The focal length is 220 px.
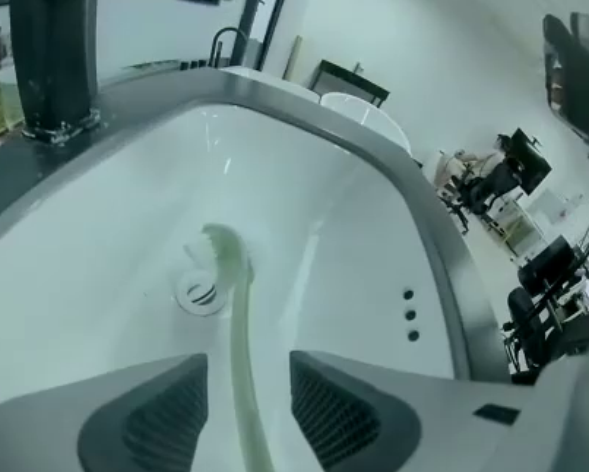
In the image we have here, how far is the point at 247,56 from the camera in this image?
8.028 feet

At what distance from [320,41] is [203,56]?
2895mm

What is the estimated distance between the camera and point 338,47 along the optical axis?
10.975 feet

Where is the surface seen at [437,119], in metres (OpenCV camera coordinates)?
(3.121, -2.441, 4.170)

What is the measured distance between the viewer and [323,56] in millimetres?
3451

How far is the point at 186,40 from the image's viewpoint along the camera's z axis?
116.6 cm

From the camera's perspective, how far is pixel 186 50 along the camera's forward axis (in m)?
1.232

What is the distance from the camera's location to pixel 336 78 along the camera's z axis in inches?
140.96

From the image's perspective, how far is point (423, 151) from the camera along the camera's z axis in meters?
4.723

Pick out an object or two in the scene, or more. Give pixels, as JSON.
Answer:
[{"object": "black faucet", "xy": [57, 19]}, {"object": "brush", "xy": [236, 309]}]

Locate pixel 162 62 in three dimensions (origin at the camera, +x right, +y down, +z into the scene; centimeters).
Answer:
(-80.8, -117.7, 107.0)

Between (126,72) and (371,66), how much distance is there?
4269mm

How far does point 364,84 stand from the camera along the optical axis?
11.739ft
